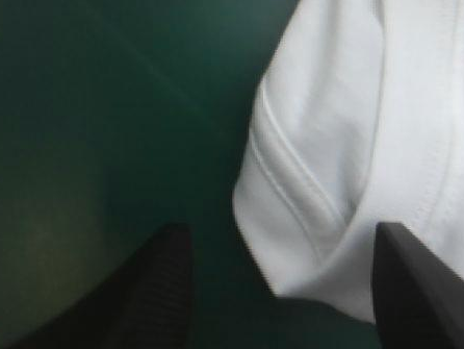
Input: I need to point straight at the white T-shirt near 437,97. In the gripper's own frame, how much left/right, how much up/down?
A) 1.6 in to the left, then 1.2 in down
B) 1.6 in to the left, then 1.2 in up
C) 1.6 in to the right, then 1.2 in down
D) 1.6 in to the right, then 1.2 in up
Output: D
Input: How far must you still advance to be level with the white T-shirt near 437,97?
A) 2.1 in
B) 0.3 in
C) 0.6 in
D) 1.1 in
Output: D
